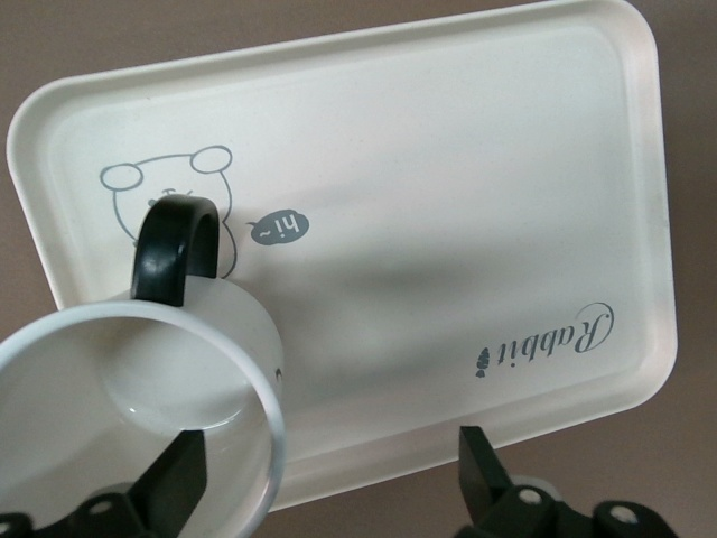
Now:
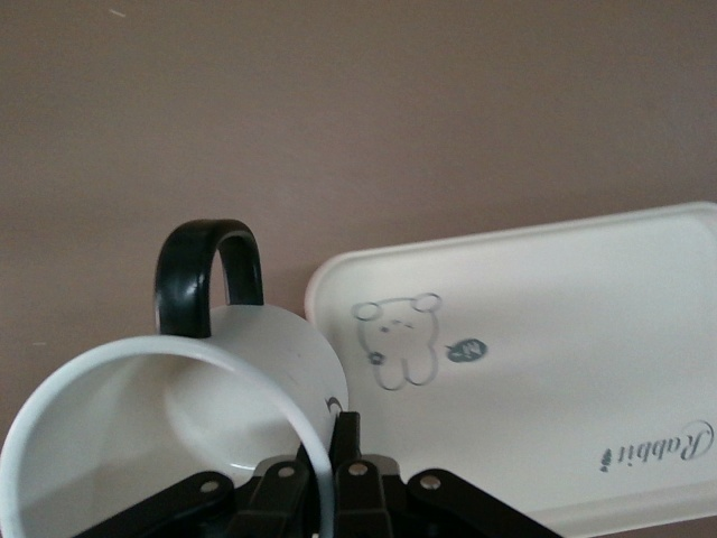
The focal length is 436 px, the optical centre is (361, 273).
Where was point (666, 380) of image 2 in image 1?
[556, 253]
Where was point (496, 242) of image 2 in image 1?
[310, 65]
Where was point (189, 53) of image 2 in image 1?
out of view
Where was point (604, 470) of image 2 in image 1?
[481, 375]
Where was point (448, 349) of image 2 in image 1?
[252, 226]
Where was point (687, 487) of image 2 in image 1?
[582, 384]
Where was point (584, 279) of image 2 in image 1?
[441, 117]
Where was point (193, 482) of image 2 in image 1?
on the gripper
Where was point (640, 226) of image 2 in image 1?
[516, 38]
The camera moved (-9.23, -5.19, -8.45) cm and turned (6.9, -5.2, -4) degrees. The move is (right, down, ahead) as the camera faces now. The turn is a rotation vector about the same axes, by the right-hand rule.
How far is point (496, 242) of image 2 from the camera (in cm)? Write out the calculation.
Same point in image 1: (310, 65)
Lens distortion: small
Corrected for the turn = (310, 65) rotated by (-6.9, 5.2, 4) degrees = (363, 126)
Disparity in x = 363 - 496 = -133 px
Pixels from centre = 363 - 361 = 2 px
Depth = (focal length × move right - pixels from centre × move ahead) / disparity = (436 × (-9.23) - 2 × (-8.45)) / (-133) = (-4024.28 - (-16.9)) / (-133) = -4007.38 / (-133) = 30.1 cm
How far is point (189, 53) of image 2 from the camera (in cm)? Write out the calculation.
Same point in image 1: out of view, so can't triangulate
Depth by eye ≈ 28.7 cm
